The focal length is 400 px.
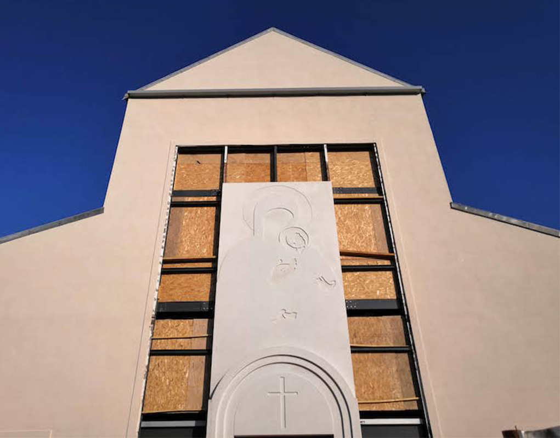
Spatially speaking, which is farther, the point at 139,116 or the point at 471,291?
the point at 139,116

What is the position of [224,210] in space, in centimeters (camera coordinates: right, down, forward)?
(-103, -16, 740)

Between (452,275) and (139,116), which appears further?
(139,116)

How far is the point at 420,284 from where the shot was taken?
21.9 ft

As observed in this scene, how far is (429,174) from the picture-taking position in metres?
7.95

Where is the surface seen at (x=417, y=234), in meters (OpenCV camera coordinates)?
(2.48, 0.28, 7.20)

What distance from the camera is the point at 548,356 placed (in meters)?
6.04

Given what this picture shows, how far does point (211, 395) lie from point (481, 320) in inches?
169

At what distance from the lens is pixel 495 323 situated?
630 centimetres

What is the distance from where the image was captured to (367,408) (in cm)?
573

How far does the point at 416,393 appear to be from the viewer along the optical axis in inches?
231

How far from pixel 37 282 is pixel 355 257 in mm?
5409

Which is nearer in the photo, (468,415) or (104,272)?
(468,415)

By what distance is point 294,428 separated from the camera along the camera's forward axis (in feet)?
17.9

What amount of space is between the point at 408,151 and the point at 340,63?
319 cm

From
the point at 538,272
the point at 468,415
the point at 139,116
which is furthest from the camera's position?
the point at 139,116

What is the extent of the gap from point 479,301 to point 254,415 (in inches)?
155

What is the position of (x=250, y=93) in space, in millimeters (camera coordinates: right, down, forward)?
(-669, -2886, 9211)

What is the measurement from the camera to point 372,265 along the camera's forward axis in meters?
6.98

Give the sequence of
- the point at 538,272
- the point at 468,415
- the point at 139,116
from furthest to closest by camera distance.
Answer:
the point at 139,116, the point at 538,272, the point at 468,415

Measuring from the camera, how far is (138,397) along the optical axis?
577cm

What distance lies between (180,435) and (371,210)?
493 centimetres

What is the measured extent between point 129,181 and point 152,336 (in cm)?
319
